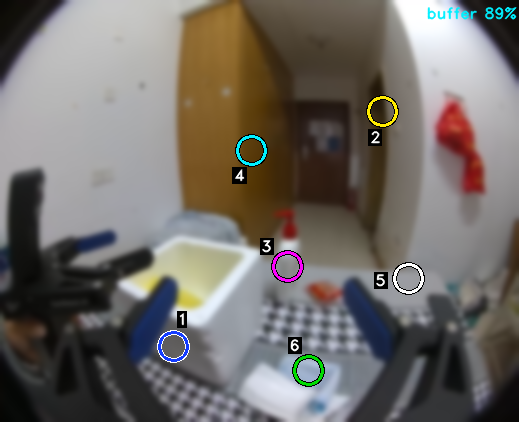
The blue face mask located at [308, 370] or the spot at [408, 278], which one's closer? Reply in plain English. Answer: The blue face mask located at [308, 370], it seems.
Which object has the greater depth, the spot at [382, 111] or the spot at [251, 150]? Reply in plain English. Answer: The spot at [382, 111], I'd say.
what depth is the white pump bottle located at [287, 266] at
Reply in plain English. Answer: It's 37.7cm away.
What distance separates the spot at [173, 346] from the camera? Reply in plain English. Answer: Somewhere near 20.9cm.
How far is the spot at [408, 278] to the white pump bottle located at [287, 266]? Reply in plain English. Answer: Somewhere around 37.2cm.
